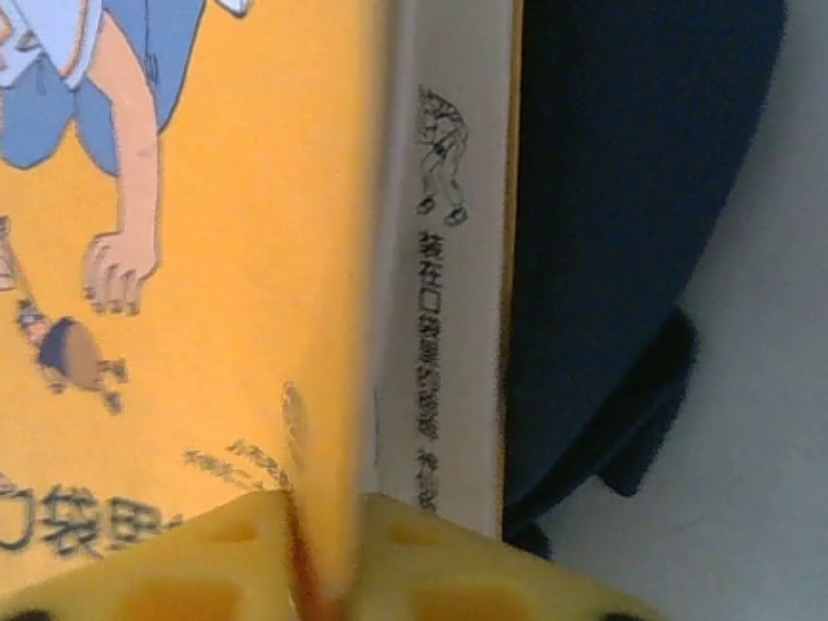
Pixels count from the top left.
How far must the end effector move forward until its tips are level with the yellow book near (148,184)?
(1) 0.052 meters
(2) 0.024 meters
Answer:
2
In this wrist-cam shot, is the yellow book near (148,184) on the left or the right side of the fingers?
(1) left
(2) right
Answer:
1
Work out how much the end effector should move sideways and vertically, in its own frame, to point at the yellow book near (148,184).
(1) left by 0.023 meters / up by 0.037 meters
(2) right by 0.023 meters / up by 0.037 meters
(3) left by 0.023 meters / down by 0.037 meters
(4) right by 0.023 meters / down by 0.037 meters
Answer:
1
